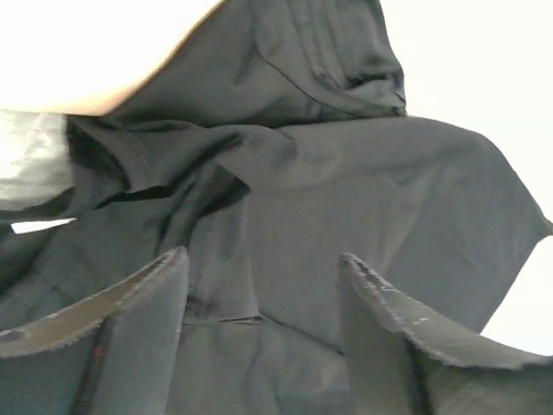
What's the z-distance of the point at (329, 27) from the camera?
~0.276 metres

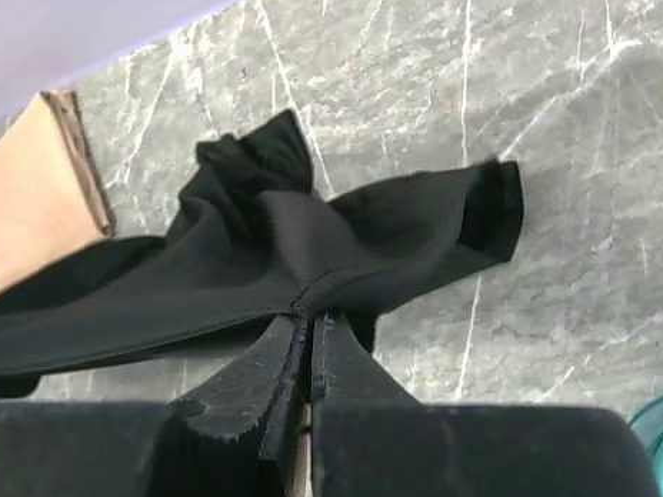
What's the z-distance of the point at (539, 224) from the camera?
~0.460 metres

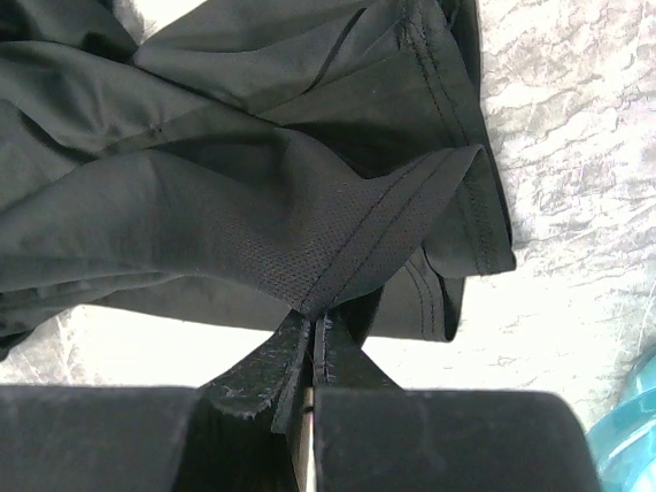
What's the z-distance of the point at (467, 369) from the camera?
~0.279 metres

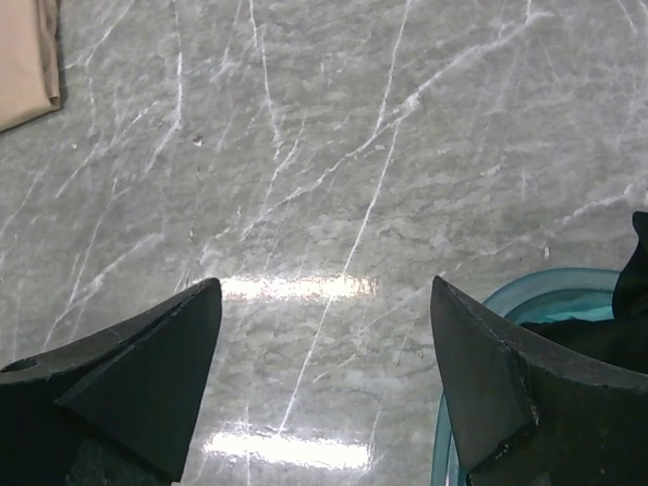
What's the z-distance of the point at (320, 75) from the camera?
~0.447 metres

